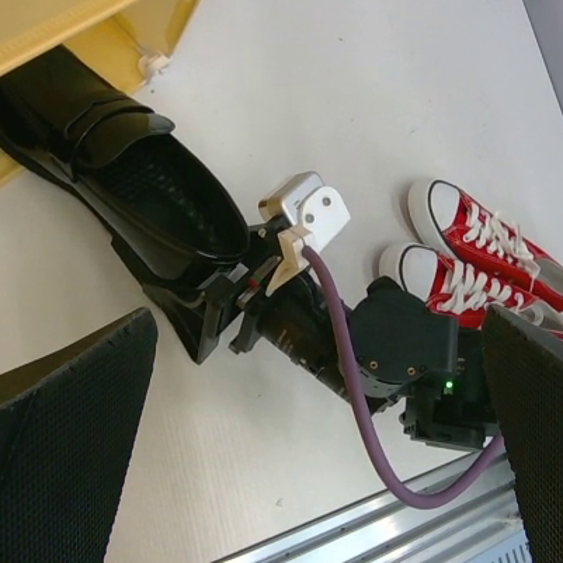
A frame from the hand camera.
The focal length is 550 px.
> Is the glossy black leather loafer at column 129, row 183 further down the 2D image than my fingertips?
no
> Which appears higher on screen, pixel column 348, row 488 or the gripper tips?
the gripper tips
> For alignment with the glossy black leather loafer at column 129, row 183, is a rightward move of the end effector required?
no
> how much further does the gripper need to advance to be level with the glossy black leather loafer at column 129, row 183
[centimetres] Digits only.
22.2
